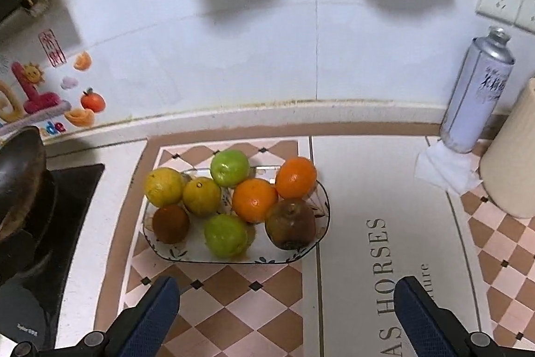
1. Pushing it away from the image centre, which direction does the white cloth at pixel (x=443, y=168) go: left or right?
1) right 2) left
1
2. If you stood behind the camera looking the way it points, which hand would be on the side of the white cloth at pixel (x=443, y=168): right or left?
1) left 2) right
2
